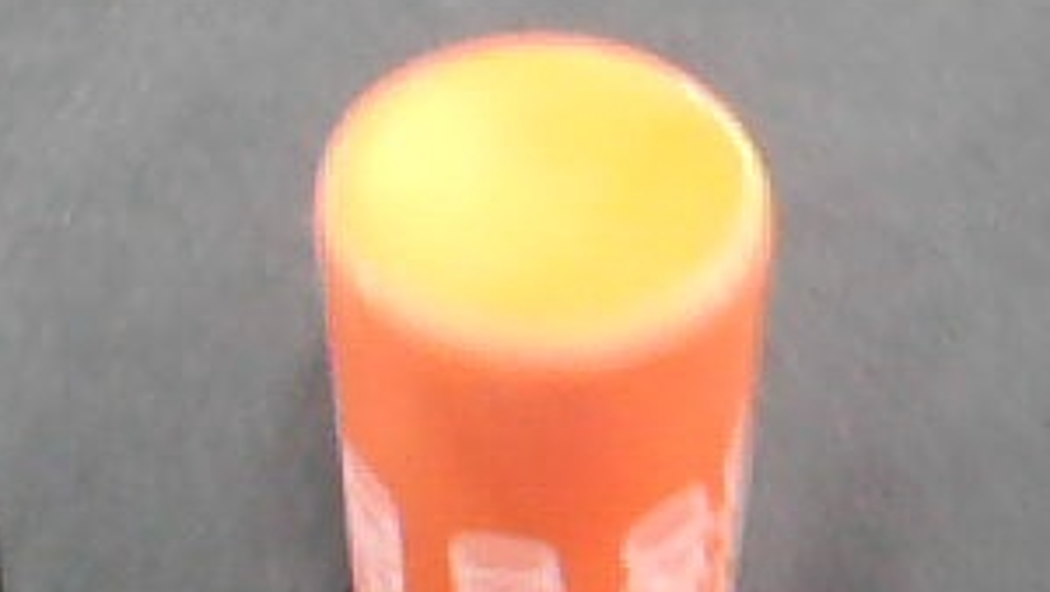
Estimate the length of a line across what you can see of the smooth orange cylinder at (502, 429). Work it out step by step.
True size ≈ 4.1 cm
Endpoints: (341, 429), (750, 429)
Size in pixels = 750 − 341 = 409 px
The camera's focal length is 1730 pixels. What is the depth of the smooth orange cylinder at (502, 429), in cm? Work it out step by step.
Depth = focal length × true size / size in pixels = 1730 × 4.1 / 409 = 17.3 cm
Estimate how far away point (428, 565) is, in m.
0.169
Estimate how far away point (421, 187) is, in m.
0.160
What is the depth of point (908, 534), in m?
0.230
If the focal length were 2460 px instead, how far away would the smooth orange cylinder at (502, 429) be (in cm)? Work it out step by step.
Depth = focal length × true size / size in pixels = 2460 × 4.1 / 409 = 24.7 cm
